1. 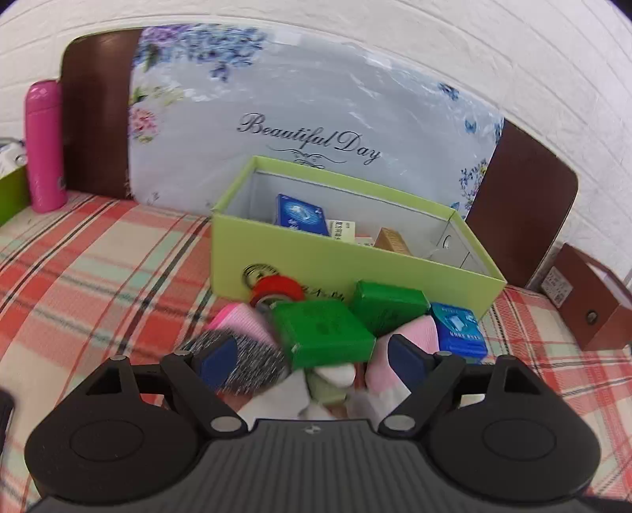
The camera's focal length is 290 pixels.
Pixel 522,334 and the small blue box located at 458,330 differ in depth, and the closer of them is the small blue box located at 458,330.
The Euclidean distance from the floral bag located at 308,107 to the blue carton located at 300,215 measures 128 millimetres.
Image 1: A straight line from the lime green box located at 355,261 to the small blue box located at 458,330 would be 109 millimetres long.
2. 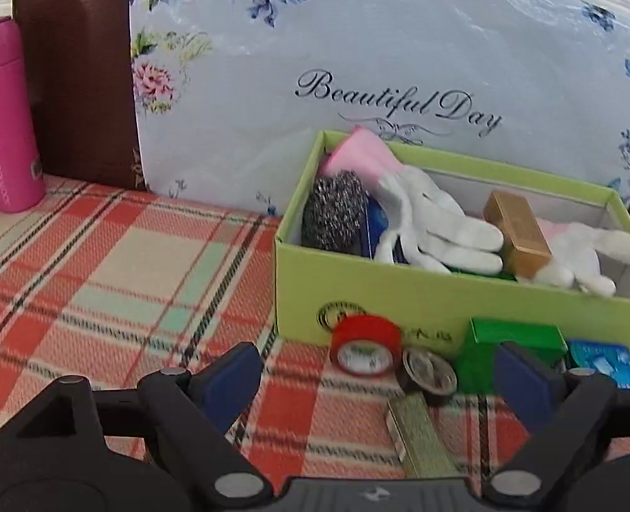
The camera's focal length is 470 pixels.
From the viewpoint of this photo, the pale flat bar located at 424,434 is 252 millimetres away.
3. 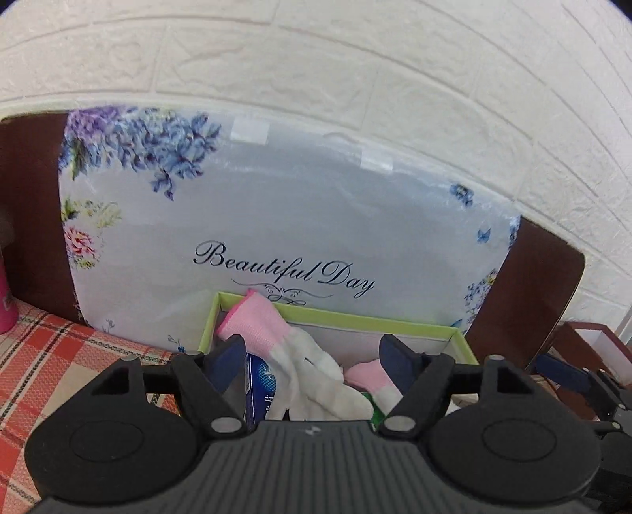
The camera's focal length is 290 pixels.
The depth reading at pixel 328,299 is 285 millimetres.
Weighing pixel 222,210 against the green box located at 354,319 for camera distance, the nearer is pixel 222,210.
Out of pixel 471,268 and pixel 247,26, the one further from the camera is pixel 471,268.
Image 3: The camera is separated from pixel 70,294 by 260 millimetres.
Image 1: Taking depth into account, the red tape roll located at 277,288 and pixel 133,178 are 284 millimetres apart.
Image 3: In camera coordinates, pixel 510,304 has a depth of 318 millimetres.
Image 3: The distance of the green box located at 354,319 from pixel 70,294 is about 331 millimetres.
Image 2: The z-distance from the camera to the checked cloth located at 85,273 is 356 millimetres.
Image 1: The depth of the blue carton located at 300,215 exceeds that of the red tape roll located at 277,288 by 67 millimetres.
